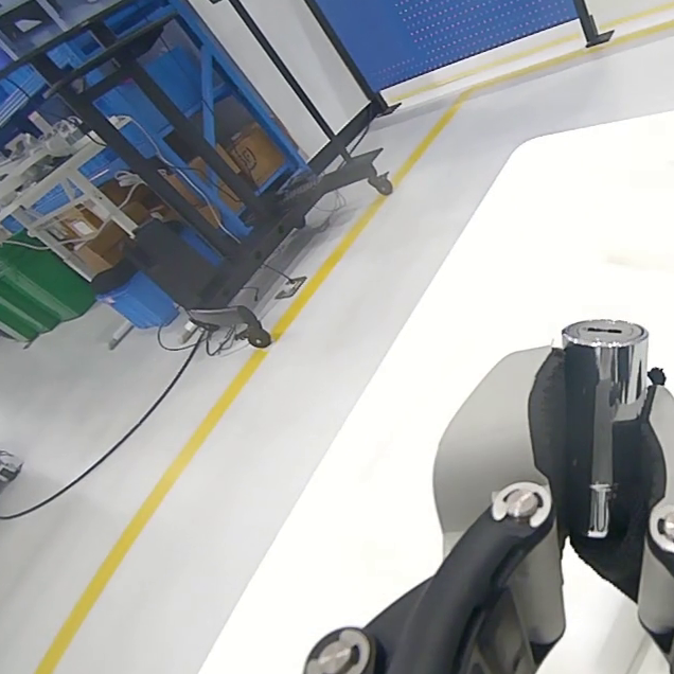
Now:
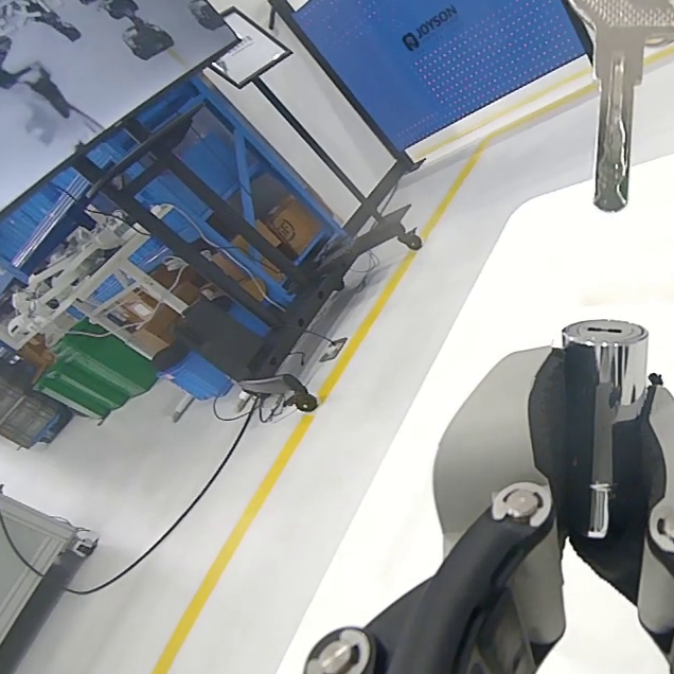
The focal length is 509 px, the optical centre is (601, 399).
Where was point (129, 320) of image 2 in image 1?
[68, 237]
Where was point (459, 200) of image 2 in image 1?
[435, 150]
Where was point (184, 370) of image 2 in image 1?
[127, 294]
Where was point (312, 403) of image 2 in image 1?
[265, 339]
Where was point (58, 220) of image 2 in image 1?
[4, 123]
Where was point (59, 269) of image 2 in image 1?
[4, 173]
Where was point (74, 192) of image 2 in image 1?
[29, 89]
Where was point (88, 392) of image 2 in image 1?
[16, 312]
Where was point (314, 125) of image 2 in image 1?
[286, 52]
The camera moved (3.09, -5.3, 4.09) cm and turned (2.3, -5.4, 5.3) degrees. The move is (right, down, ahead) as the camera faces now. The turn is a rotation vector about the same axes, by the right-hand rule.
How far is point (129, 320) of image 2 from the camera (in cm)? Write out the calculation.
Same point in image 1: (68, 237)
Lens distortion: too large to triangulate
Estimated depth ≈ 229.8 cm
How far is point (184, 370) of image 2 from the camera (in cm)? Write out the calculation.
Same point in image 1: (127, 294)
Lens distortion: too large to triangulate
Estimated depth ≈ 232.0 cm
